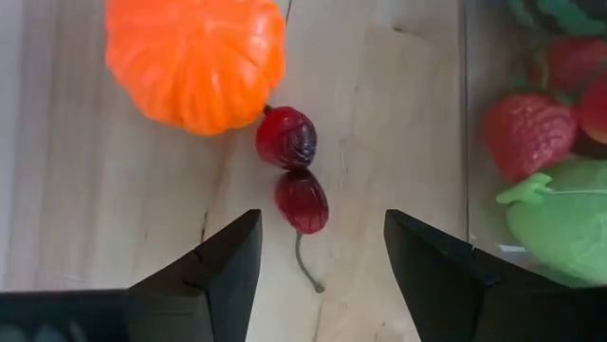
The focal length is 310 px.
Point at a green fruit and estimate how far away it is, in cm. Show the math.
Location: (557, 202)
Endpoints: (551, 167), (551, 267)
Size in the image = 267 - 167 = 100 px
Physical size ≈ 3.9 cm
Depth = focal length · physical size / size in the image = 310 · 3.9 / 100 = 12.1 cm
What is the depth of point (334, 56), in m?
0.12
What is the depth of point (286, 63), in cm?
12.0
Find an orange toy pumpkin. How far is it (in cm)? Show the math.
Location: (194, 57)
Endpoints: (110, 67), (284, 67)
Size in the image = 284 - 110 = 174 px
Physical size ≈ 4.8 cm
Depth = focal length · physical size / size in the image = 310 · 4.8 / 174 = 8.6 cm
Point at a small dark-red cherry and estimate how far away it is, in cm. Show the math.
Location: (285, 139)
Endpoints: (258, 128), (314, 147)
Size in the image = √((314 - 258)² + (147 - 128)²) = 59 px
Physical size ≈ 2.1 cm
Depth = focal length · physical size / size in the image = 310 · 2.1 / 59 = 11.0 cm
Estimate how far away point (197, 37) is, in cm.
7.9
